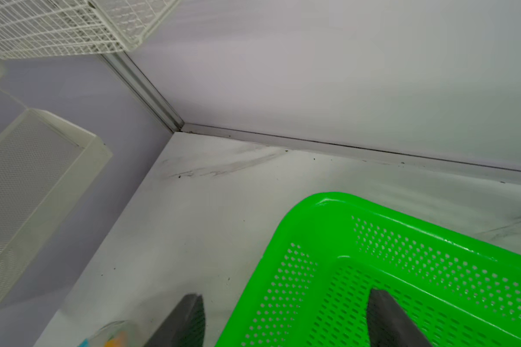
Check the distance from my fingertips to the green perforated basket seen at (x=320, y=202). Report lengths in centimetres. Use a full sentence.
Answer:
The gap from the gripper tips to the green perforated basket seen at (x=320, y=202) is around 24.2 cm.
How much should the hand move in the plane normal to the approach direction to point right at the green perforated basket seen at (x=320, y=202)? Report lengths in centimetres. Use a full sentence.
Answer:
To center the green perforated basket seen at (x=320, y=202) on the tool axis, the gripper moves 4.7 cm right and 12.2 cm down.
